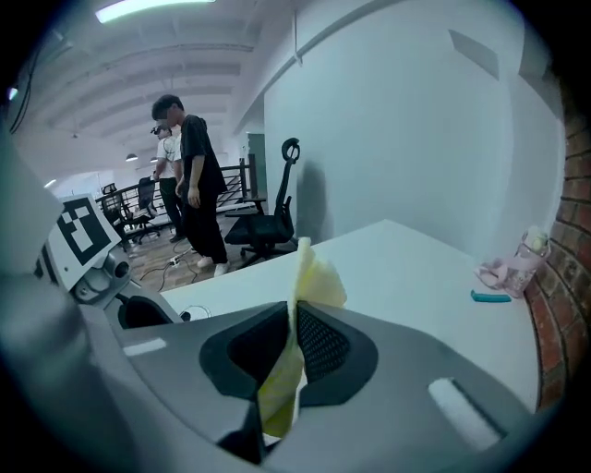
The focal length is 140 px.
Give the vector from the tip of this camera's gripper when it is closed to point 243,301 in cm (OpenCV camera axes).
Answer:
(-7.6, 6.0, 10.2)

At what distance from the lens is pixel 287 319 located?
9.8cm

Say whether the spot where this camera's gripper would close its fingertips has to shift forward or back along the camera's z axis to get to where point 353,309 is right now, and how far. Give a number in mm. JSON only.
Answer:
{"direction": "forward", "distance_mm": 87}

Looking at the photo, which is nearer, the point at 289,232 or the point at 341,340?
the point at 341,340

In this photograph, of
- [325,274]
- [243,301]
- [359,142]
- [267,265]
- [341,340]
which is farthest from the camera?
[359,142]

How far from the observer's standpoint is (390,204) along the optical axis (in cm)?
62.3

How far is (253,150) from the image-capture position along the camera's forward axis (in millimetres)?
3072

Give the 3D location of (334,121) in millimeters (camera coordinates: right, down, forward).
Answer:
(284, -779, 795)

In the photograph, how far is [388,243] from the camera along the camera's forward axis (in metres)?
0.367

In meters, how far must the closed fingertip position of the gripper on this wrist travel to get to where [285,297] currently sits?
0.125

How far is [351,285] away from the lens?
0.239 metres

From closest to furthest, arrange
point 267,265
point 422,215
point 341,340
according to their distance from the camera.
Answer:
point 341,340
point 267,265
point 422,215

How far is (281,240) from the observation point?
1099mm

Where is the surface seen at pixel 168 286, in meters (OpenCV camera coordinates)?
(-1.273, 0.544, 1.077)

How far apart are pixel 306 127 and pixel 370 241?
1181 mm

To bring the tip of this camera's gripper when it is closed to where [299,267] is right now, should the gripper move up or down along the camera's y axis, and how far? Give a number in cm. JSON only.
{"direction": "up", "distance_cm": 2.5}

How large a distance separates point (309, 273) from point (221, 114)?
479.4cm

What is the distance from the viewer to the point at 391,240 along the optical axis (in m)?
0.383

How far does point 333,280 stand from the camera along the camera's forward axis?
0.123 meters

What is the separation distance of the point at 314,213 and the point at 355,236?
83.7cm

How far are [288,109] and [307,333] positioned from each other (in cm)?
178.7

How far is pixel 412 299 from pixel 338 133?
100.8 centimetres

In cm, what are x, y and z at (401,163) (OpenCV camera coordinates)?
(51.2, -33.6, 52.6)

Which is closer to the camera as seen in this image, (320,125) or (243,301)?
(243,301)

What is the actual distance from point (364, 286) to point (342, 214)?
0.777 metres

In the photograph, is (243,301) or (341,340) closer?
(341,340)

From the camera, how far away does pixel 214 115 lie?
2.821m
